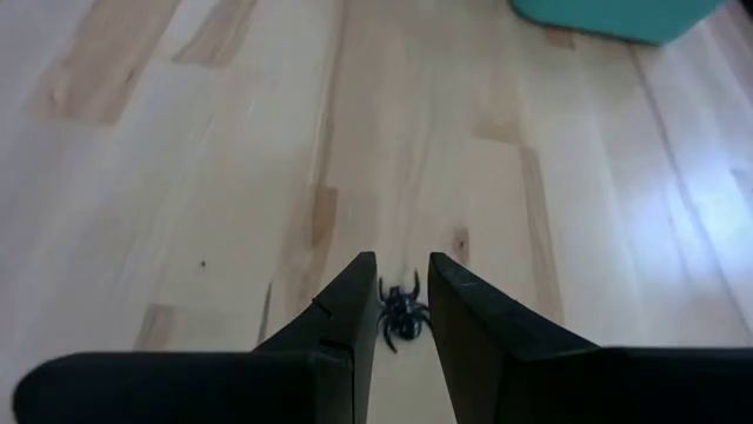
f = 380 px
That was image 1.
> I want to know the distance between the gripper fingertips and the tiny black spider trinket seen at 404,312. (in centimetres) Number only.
5.4
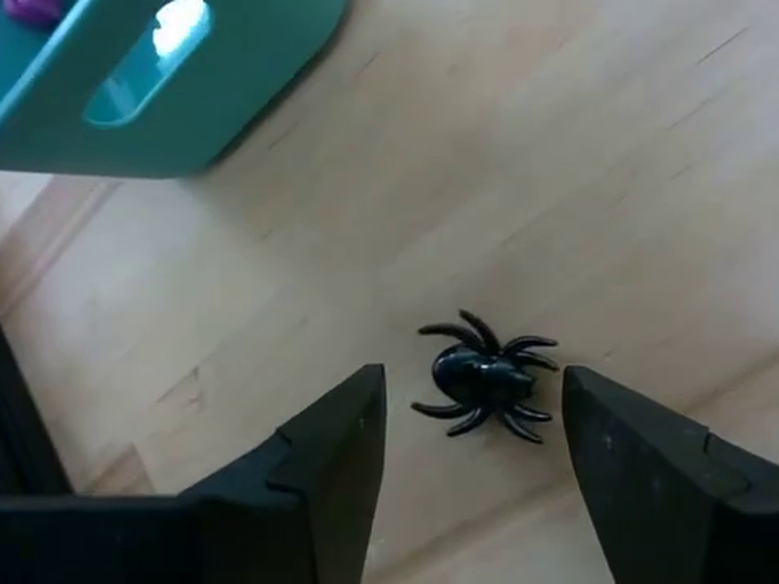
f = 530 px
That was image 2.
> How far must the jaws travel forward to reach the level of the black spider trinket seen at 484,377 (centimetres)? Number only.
0.7
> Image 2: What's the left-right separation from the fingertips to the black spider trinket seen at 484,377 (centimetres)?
right by 0.2
